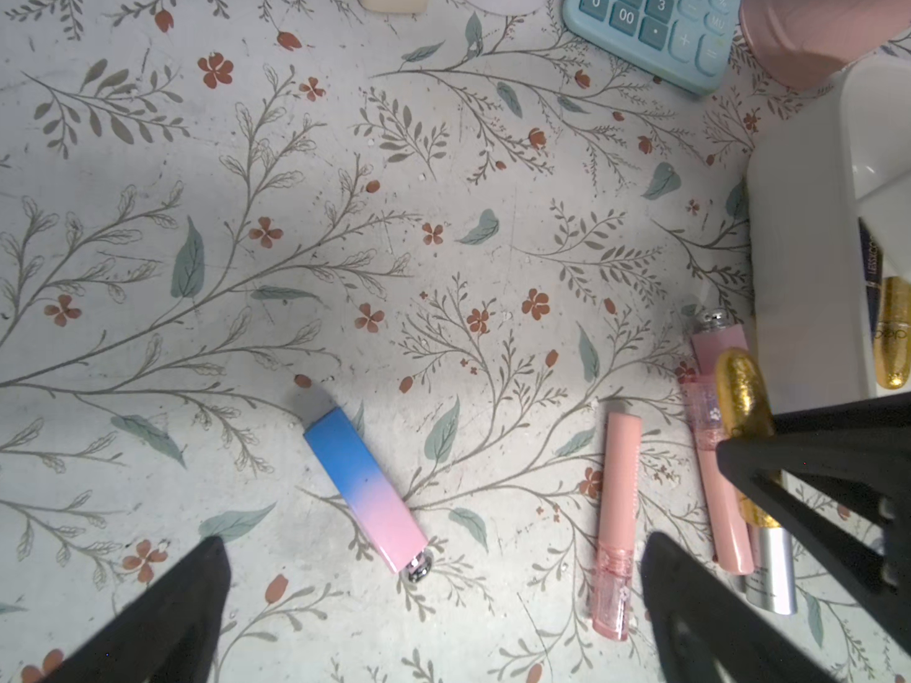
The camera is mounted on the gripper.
In pixel coordinates, is x of the gold lipstick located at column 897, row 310 minus x of the gloss tube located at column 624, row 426 negative or positive?
positive
Is more or less of the gold lipstick found on the photo's right half than on its left half?
more
If the gloss tube were pushed sideways toward the image's nearest edge, would it go right or left?
right
